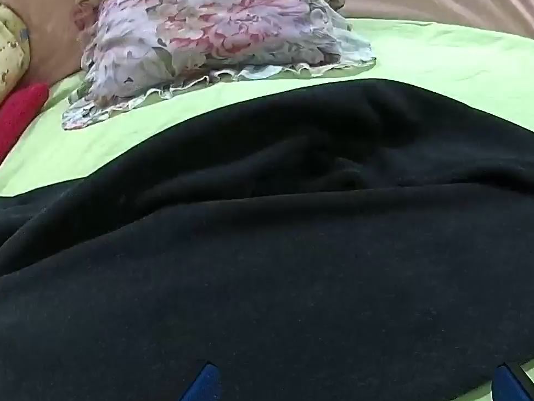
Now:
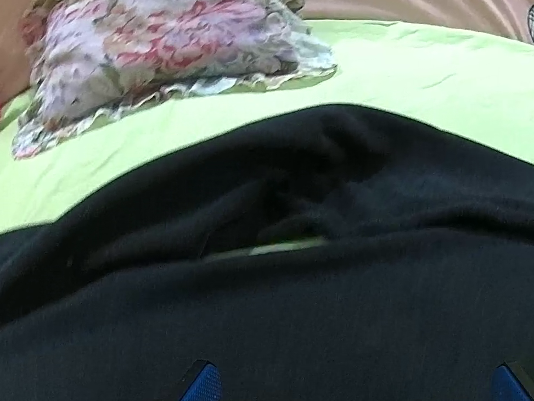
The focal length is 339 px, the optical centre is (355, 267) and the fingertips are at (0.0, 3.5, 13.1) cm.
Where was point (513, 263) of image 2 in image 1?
out of view
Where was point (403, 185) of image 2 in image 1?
[436, 151]
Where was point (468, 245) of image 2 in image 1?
[495, 199]
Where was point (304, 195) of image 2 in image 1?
[343, 155]
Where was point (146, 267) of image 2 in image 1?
[193, 204]
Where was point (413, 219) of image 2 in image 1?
[445, 176]
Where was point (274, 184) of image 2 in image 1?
[313, 144]
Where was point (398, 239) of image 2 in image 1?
[430, 190]
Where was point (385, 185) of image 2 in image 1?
[419, 151]
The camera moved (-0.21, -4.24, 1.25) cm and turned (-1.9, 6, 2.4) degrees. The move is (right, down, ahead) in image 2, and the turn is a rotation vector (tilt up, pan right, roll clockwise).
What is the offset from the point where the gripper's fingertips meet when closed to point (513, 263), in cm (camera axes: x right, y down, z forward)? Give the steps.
In image 1: out of view, so can't triangulate
Estimated depth ≈ 20.0 cm
Right of the camera ≈ 10.1 cm
Down from the camera ≈ -0.3 cm
From the fingertips = (right, down, depth) − fingertips = (10.1, -0.3, 20.0) − (0.0, 3.5, 13.1) = (10.1, -3.8, 6.9) cm
Between the fingers? no
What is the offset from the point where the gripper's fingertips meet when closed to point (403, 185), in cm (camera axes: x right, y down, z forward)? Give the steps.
In image 1: (436, 151)
Lens distortion: too large to triangulate
Estimated depth ≈ 24.8 cm
Right of the camera ≈ 3.6 cm
Down from the camera ≈ -6.2 cm
From the fingertips = (right, down, depth) − fingertips = (3.6, -6.2, 24.8) − (0.0, 3.5, 13.1) = (3.6, -9.7, 11.7) cm
Between the fingers? no
